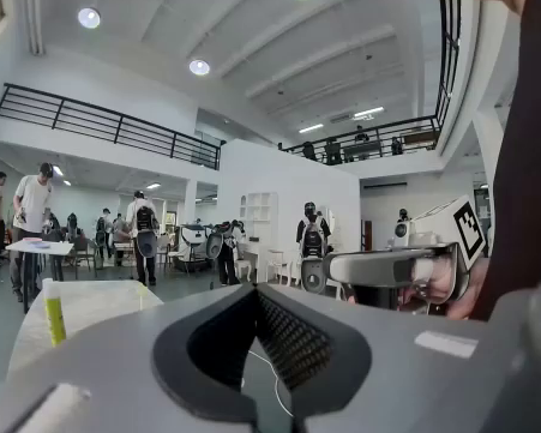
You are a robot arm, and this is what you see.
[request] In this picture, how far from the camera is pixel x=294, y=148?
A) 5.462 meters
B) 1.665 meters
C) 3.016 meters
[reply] A
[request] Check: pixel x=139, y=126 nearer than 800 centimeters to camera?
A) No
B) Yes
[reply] B
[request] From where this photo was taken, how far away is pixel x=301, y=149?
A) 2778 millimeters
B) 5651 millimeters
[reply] B
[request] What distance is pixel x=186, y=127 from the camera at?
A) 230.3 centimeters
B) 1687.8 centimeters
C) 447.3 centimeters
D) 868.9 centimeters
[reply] C
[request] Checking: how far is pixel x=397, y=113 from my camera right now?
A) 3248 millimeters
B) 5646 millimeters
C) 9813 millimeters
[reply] B
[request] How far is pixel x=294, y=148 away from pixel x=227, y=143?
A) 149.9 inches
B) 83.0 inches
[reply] B
